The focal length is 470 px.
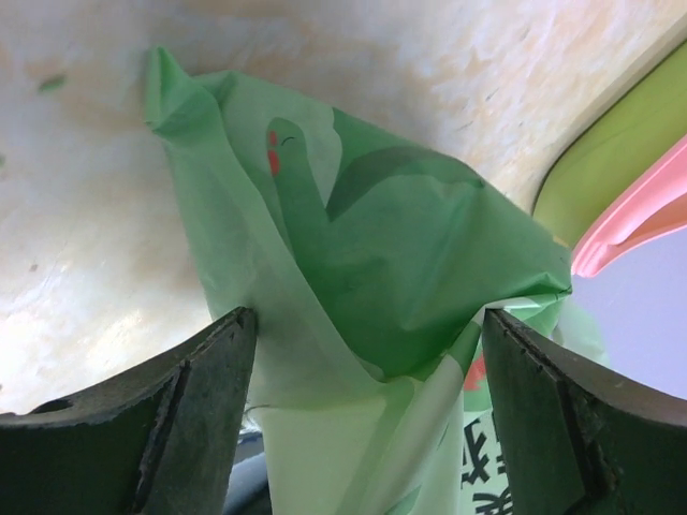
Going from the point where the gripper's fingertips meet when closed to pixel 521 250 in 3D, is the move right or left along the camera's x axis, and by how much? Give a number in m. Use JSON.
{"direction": "right", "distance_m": 0.052}

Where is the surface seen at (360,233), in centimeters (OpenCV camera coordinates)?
(0.5, -0.8, 14.5)

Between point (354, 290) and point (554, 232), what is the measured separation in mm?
442

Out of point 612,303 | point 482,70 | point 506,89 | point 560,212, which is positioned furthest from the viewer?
point 612,303

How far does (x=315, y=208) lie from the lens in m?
0.144

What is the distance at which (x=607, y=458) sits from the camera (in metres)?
0.068

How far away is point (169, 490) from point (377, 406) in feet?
0.204

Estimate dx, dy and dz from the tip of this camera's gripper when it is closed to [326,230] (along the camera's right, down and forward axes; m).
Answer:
(-0.013, -0.028, -0.006)

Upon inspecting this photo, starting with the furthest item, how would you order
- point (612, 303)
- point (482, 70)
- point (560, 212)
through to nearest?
point (612, 303) > point (560, 212) > point (482, 70)

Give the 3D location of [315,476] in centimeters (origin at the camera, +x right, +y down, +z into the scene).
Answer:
(-0.8, 6.6, 14.0)

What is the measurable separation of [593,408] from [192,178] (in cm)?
11.8

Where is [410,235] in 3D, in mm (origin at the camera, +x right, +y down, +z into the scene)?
(22, -7, 148)

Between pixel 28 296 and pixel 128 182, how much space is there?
5.4 centimetres

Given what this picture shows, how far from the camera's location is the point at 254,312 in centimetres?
14.4

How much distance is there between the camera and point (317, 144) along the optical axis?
0.498 feet

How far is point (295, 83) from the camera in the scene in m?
0.163

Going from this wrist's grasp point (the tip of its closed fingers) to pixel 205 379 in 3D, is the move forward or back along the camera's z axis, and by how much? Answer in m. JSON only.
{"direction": "back", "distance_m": 0.045}

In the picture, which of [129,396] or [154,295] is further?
[154,295]

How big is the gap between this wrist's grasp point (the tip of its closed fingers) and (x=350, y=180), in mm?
45

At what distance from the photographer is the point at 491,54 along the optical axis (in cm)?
23.0

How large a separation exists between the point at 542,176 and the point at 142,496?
48.8 centimetres

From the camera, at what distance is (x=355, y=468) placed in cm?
13.3

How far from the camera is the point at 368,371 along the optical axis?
133 mm

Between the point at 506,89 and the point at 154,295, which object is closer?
the point at 154,295

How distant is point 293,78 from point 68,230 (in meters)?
0.088

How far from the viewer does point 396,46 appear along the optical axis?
182 mm

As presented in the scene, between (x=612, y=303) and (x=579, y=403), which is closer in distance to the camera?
(x=579, y=403)
